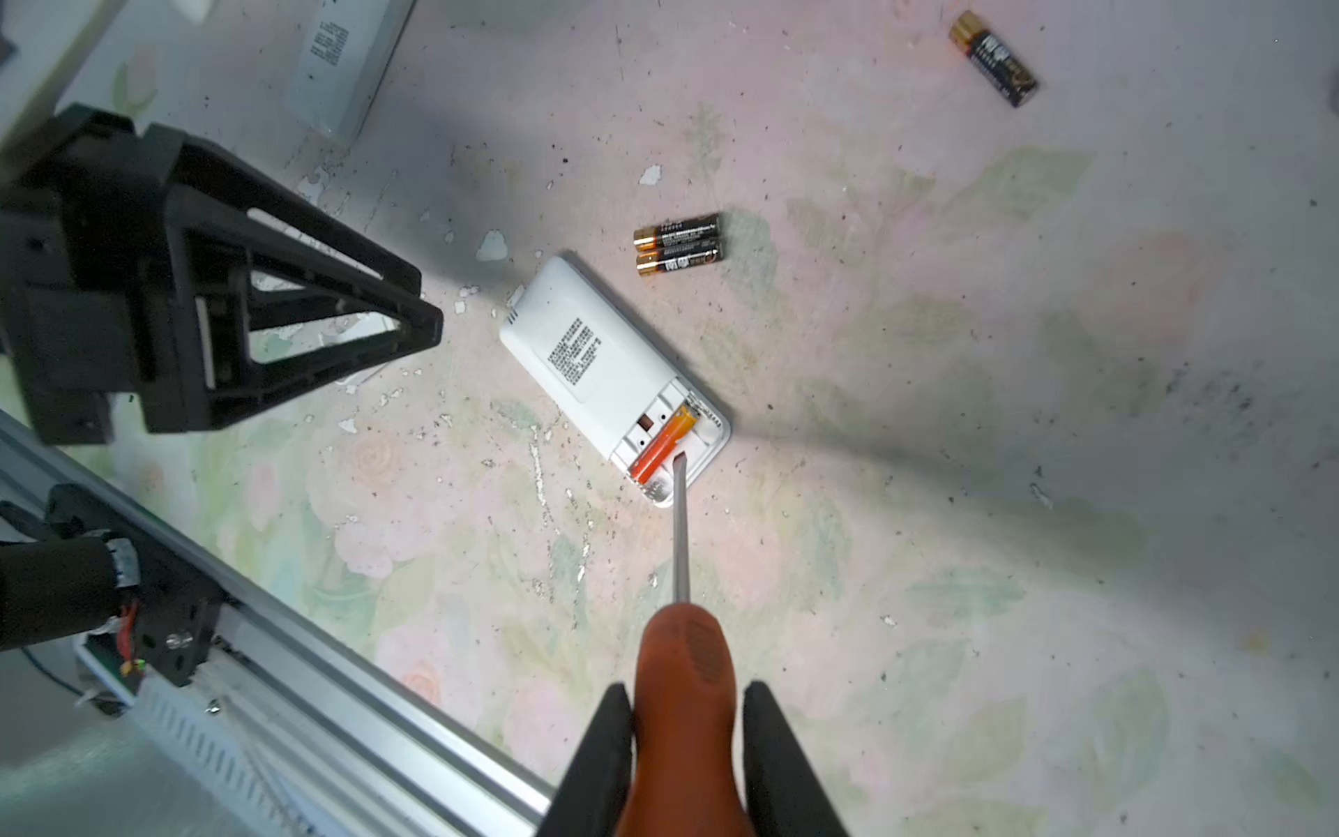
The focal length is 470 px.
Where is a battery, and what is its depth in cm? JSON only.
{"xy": [699, 228], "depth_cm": 23.0}
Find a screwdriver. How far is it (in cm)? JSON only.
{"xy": [681, 797], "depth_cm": 6.9}
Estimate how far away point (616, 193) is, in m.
0.253
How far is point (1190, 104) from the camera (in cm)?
18.4
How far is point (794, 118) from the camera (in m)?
0.227
